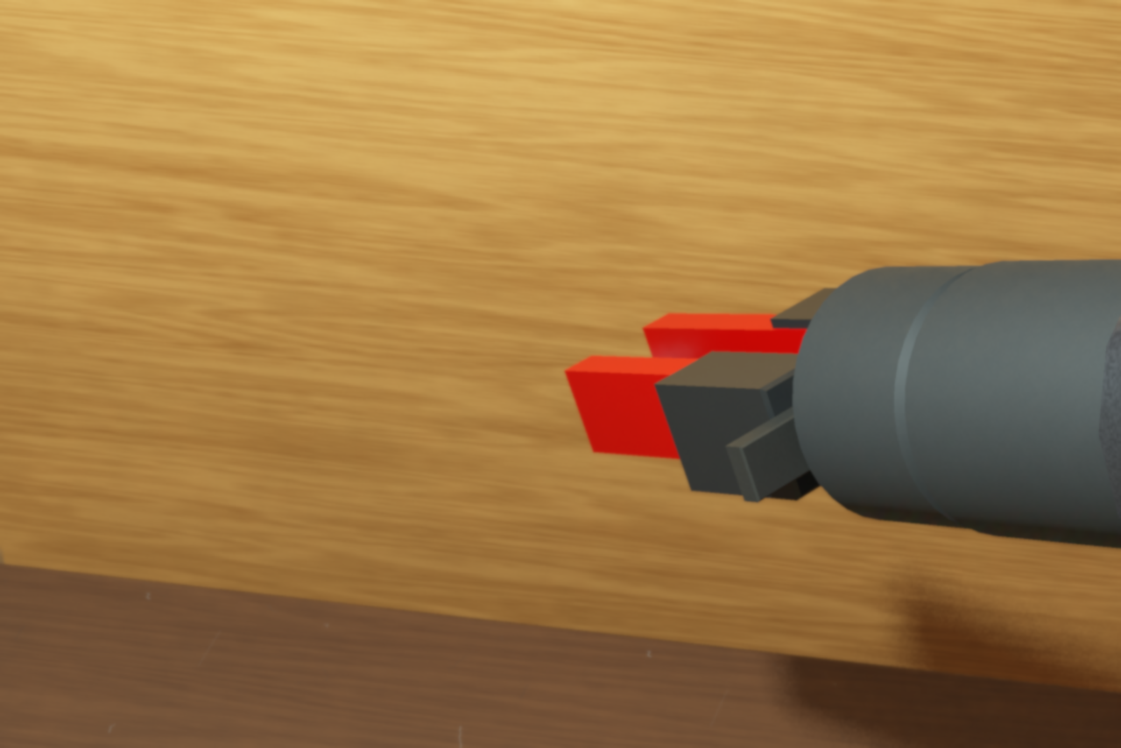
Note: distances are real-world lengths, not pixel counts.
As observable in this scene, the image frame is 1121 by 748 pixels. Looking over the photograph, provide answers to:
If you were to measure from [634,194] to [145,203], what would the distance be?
0.542 feet

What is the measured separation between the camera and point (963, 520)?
638mm

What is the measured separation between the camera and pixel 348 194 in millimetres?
932

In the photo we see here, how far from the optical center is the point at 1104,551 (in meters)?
1.009

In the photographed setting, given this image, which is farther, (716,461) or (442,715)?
(442,715)

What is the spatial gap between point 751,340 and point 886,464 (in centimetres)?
9.6

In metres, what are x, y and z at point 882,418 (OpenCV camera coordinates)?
(0.072, 0.010, 0.639)

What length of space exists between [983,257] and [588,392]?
0.212 m

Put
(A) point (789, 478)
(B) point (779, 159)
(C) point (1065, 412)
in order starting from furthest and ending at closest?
(B) point (779, 159) → (A) point (789, 478) → (C) point (1065, 412)

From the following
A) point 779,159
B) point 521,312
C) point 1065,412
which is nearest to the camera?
point 1065,412

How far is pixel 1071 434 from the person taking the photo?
1.936 ft

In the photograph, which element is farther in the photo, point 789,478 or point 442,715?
point 442,715

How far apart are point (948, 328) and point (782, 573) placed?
1.396ft

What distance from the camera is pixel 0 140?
3.072ft

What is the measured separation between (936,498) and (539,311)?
1.116ft

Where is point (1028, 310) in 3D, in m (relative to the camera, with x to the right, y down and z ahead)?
(0.100, -0.014, 0.610)

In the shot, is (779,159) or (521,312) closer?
(779,159)

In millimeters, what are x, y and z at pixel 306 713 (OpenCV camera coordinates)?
(-86, 115, 966)

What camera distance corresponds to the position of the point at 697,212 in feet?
3.004

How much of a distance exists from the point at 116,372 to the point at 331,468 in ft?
0.280

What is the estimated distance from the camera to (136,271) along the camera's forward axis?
38.32 inches

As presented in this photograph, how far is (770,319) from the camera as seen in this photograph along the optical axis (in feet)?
2.373

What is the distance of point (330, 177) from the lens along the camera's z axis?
0.927 metres
